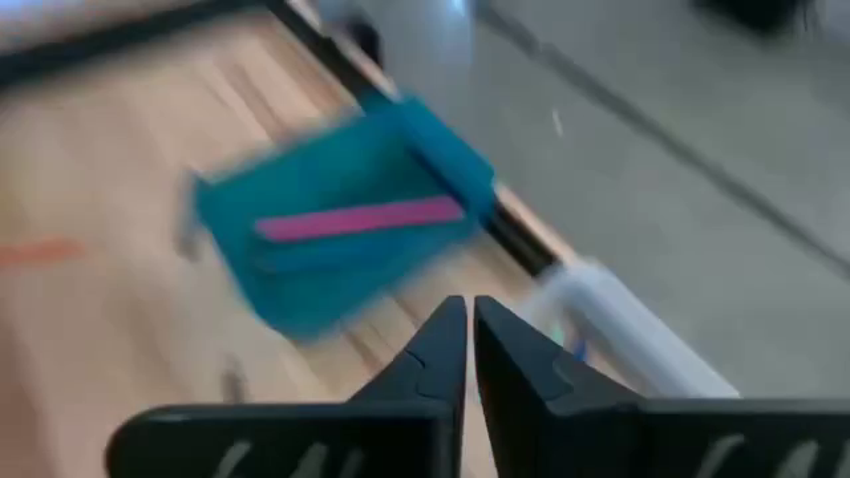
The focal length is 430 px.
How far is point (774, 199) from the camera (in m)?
1.439
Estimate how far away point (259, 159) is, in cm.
31.0
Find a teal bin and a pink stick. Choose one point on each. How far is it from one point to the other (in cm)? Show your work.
Teal bin: at (338, 239), depth ≈ 32.9 cm
Pink stick: at (359, 217), depth ≈ 34.1 cm
Difference across the image ≈ 2.3 cm
Depth difference = 34.1 - 32.9 = 1.2 cm
Straight-line distance = sqrt(difference across the image^2 + depth difference^2) = sqrt(2.3^2 + 1.2^2) = 2.6 cm
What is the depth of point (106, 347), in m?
0.286
